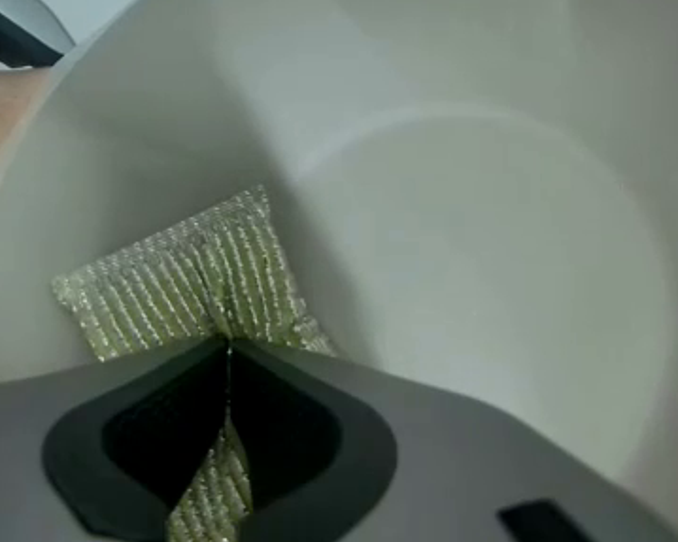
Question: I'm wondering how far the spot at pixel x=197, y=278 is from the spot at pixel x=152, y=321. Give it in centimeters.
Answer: 2.8 centimeters

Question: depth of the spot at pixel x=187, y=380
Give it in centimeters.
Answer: 8.2 centimeters

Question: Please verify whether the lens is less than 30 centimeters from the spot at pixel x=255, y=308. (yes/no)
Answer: yes

